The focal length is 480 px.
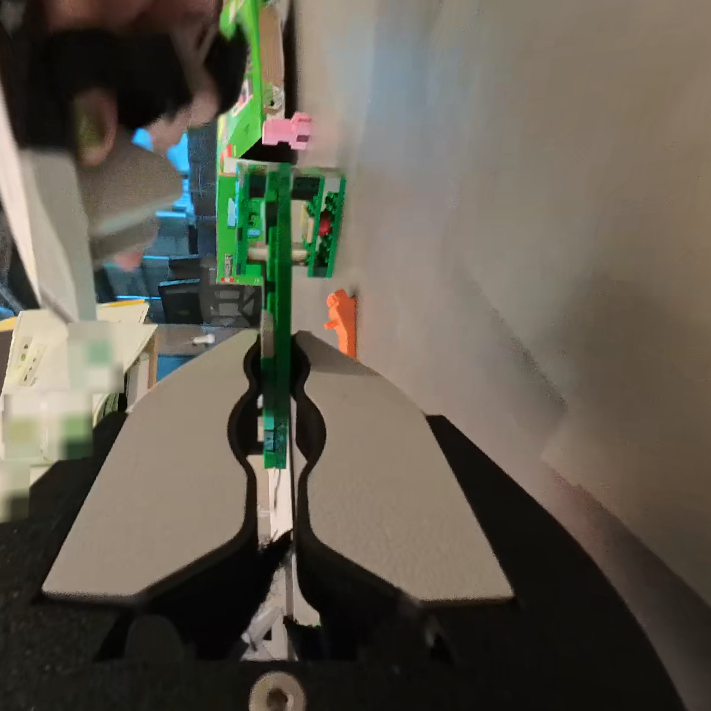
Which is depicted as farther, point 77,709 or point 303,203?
point 303,203

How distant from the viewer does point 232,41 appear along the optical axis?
0.199m

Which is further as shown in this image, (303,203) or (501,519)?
(303,203)

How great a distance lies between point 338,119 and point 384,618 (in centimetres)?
31.7

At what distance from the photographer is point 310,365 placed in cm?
11.0

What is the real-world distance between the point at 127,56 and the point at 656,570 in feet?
0.639

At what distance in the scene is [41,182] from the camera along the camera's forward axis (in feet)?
0.436

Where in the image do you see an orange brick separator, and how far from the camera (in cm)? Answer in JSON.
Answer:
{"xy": [342, 317], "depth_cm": 26.8}

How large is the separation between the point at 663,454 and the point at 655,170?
50 mm

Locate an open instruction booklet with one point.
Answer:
[67,386]

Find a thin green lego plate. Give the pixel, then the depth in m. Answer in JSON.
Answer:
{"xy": [278, 294], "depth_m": 0.101}

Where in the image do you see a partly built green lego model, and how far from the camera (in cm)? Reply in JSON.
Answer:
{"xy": [322, 220], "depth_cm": 31.4}

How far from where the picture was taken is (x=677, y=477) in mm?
91

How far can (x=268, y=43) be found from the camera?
0.480 meters

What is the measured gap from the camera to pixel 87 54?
14.0cm

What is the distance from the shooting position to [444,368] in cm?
17.0

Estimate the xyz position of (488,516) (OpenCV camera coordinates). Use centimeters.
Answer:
(1.9, 2.6, 7.9)

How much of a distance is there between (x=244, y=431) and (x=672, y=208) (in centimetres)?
8.7

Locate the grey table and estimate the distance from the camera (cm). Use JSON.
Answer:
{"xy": [566, 170], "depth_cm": 11.9}

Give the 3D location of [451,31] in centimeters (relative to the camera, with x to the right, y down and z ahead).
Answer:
(2.9, -10.9, 17.4)

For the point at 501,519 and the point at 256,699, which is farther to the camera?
the point at 501,519

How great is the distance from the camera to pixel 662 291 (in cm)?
9.5
